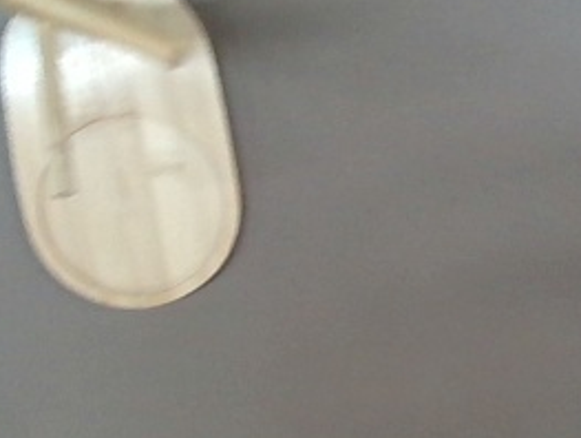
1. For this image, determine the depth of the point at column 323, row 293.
About 60.6 centimeters.
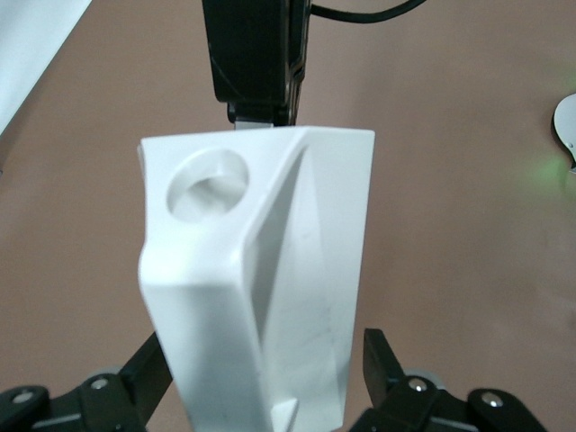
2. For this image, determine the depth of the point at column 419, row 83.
About 68.0 centimeters.
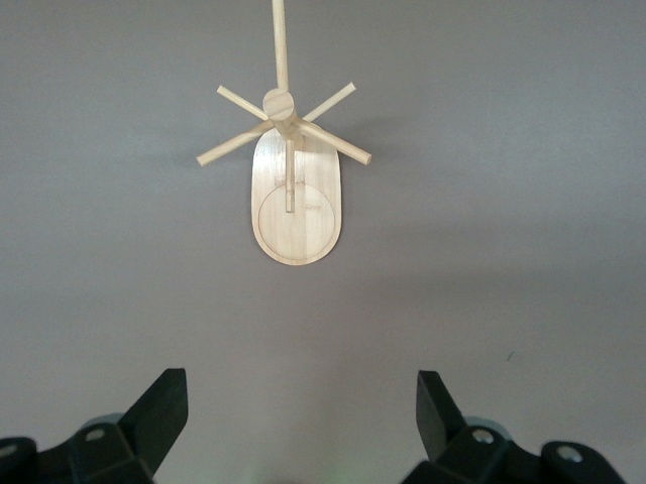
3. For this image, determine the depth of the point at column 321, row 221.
About 60.3 centimeters.
